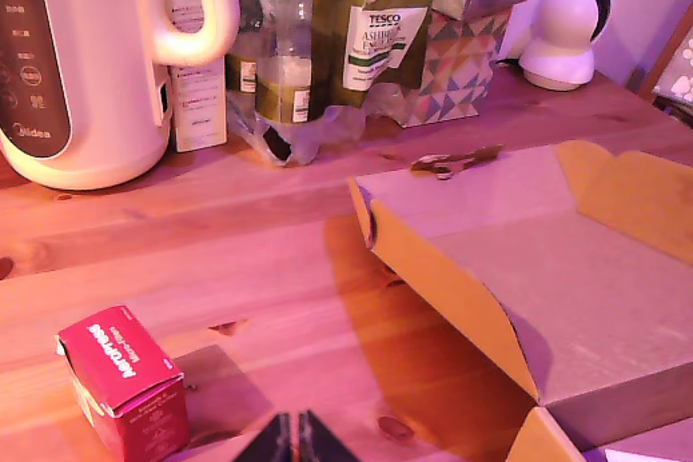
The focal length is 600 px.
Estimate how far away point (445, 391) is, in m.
0.386
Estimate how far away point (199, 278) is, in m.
0.458
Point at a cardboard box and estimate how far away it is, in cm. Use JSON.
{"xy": [130, 391], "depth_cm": 29.6}
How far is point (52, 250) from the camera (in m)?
0.478
